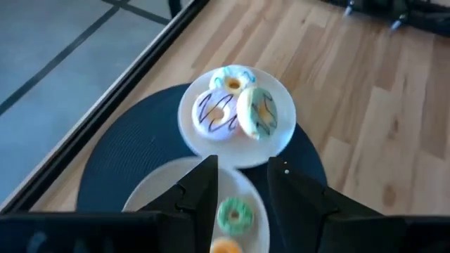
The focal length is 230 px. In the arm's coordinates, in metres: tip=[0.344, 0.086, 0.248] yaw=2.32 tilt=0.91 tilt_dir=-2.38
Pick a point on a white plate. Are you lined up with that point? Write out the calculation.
White plate: at (236, 186)
Where the gripper would land if lowered vertically: (237, 232)
Gap right in the picture ≈ 0.000 m
Gap up in the picture ≈ 0.060 m
Picture right, in the arm's axes = (cos(yaw), sin(yaw)) = (cos(2.32), sin(2.32)) = (-0.681, 0.732)
Picture up, in the arm's axes = (-sin(yaw), cos(yaw)) = (-0.732, -0.681)
Move = gap right × picture right + gap up × picture up = 0.000 × (-0.681, 0.732) + 0.060 × (-0.732, -0.681) = (-0.044, -0.041) m
New position = tip + move = (0.344, 0.086) + (-0.044, -0.041) = (0.300, 0.045) m
Distance to move = √((-0.044)² + (-0.041)²) = 0.060 m
Lined up (within 0.02 m)? 0.060 ≥ 0.02, so no
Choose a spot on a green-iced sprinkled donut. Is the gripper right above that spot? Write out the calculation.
Green-iced sprinkled donut: at (235, 215)
Where the gripper would land if lowered vertically: (237, 232)
Gap right in the picture ≈ -0.003 m
Gap up in the picture ≈ 0.020 m
Picture right, in the arm's axes = (cos(yaw), sin(yaw)) = (cos(2.32), sin(2.32)) = (-0.681, 0.732)
Picture up, in the arm's axes = (-sin(yaw), cos(yaw)) = (-0.732, -0.681)
Move = gap right × picture right + gap up × picture up = -0.003 × (-0.681, 0.732) + 0.020 × (-0.732, -0.681) = (-0.013, -0.016) m
New position = tip + move = (0.344, 0.086) + (-0.013, -0.016) = (0.331, 0.070) m
Distance to move = √((-0.013)² + (-0.016)²) = 0.021 m
Lined up (within 0.02 m)? 0.021 ≥ 0.02, so no
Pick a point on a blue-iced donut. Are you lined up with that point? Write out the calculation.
Blue-iced donut: at (233, 77)
Where the gripper would land if lowered vertically: (237, 232)
Gap right in the picture ≈ -0.002 m
Gap up in the picture ≈ 0.236 m
Picture right, in the arm's axes = (cos(yaw), sin(yaw)) = (cos(2.32), sin(2.32)) = (-0.681, 0.732)
Picture up, in the arm's axes = (-sin(yaw), cos(yaw)) = (-0.732, -0.681)
Move = gap right × picture right + gap up × picture up = -0.002 × (-0.681, 0.732) + 0.236 × (-0.732, -0.681) = (-0.171, -0.162) m
New position = tip + move = (0.344, 0.086) + (-0.171, -0.162) = (0.173, -0.076) m
Distance to move = √((-0.171)² + (-0.162)²) = 0.236 m
Lined up (within 0.02 m)? 0.236 ≥ 0.02, so no
